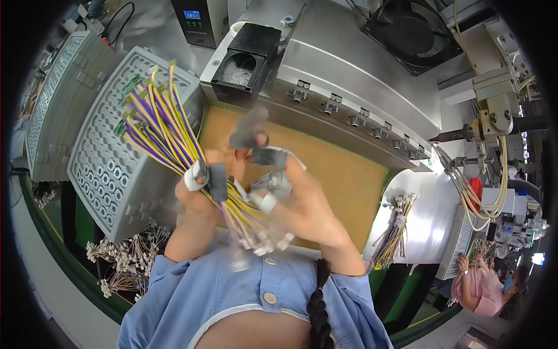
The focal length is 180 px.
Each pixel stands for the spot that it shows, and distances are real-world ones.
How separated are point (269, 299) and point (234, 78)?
313mm

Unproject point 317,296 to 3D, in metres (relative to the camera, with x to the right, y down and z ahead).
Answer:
(0.048, 0.161, 0.204)

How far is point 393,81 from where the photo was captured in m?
0.27

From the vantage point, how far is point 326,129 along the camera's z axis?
354 millimetres

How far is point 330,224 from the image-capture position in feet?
0.65

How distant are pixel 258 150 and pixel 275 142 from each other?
191 mm

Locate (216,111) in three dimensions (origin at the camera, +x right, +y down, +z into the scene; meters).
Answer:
(-0.136, -0.142, 0.332)

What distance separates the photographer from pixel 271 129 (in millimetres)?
359

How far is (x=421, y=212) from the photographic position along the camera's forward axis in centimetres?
52.8

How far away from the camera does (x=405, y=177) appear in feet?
1.67

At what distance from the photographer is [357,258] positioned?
0.917ft

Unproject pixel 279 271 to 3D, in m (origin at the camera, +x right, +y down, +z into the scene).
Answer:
(-0.005, 0.133, 0.235)

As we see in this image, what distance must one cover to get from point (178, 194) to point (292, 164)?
0.409ft

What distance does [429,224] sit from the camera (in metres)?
0.53

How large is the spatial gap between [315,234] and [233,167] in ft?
0.41

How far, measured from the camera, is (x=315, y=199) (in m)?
0.19

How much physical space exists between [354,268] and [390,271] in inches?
31.53
